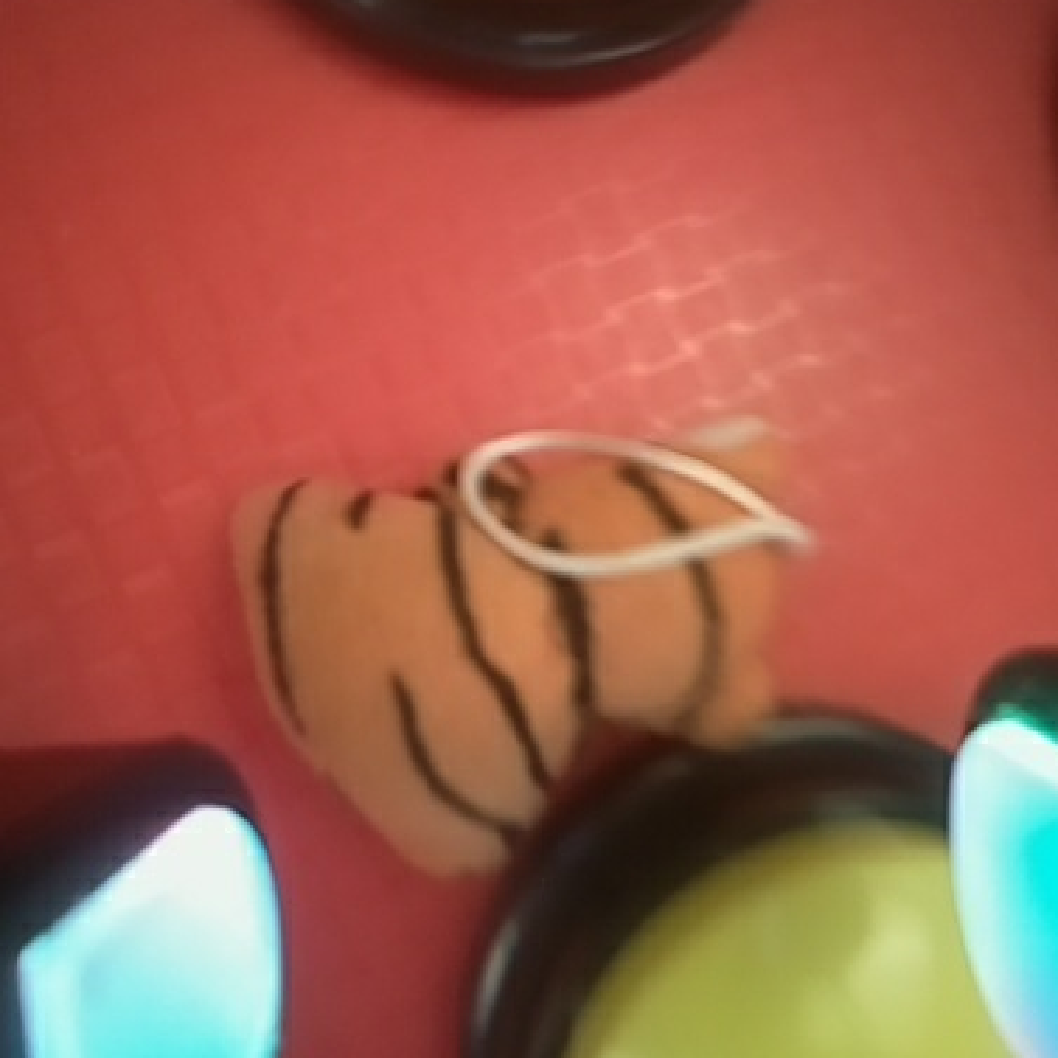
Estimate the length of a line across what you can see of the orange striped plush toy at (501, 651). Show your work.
Real size ≈ 5.2 cm
Edge pixels: (270, 700), (775, 595)
Size in pixels = √((775 - 270)² + (700 - 595)²) = 516 px
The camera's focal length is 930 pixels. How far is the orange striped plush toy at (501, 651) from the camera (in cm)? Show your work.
Depth = focal length × real size / size in pixels = 930 × 5.2 / 516 = 9.4 cm
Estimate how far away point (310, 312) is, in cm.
11.9
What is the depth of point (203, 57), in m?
0.118
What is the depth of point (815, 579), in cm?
13.2
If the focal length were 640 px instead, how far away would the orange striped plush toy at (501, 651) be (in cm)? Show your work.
Depth = focal length × real size / size in pixels = 640 × 5.2 / 516 = 6.4 cm
